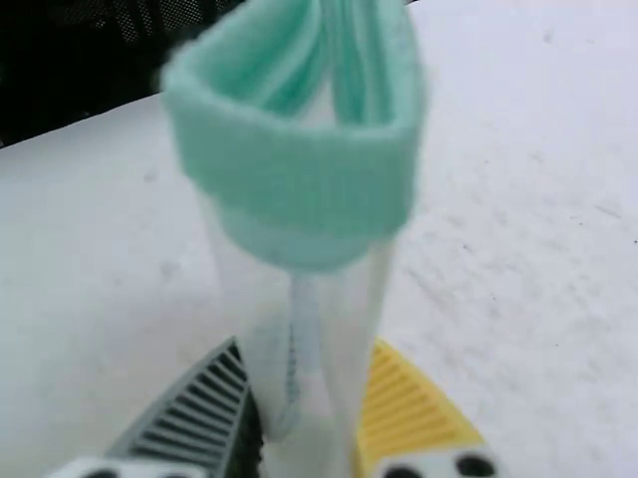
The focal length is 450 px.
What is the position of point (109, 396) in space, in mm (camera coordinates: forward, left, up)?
(248, 115, -86)

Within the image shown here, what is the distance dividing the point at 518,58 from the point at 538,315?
297 mm

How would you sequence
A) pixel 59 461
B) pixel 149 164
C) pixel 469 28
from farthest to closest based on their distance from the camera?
pixel 469 28
pixel 149 164
pixel 59 461

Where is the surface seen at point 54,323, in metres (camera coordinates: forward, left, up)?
(0.282, 0.165, -0.052)

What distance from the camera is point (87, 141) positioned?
1.331 feet

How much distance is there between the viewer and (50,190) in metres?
0.366

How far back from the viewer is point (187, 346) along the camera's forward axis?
0.264 m

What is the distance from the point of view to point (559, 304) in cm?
26.6

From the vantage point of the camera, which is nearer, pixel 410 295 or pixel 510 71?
pixel 410 295

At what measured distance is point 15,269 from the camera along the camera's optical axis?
1.030 feet

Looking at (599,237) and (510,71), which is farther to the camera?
(510,71)

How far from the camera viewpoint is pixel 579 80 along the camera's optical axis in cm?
41.5

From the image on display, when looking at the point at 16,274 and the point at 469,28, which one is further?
the point at 469,28

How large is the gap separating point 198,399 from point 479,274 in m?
0.227

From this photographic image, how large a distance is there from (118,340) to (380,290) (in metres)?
0.159

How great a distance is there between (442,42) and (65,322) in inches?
17.09

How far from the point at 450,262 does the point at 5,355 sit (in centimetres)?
27.9

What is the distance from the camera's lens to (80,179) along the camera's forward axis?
372 millimetres

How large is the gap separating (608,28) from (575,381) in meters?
0.417

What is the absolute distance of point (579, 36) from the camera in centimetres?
46.5

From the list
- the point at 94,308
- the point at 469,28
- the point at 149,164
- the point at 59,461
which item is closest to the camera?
the point at 59,461

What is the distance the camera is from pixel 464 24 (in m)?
0.499

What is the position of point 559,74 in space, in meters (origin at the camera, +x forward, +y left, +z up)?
(0.423, -0.225, 0.155)
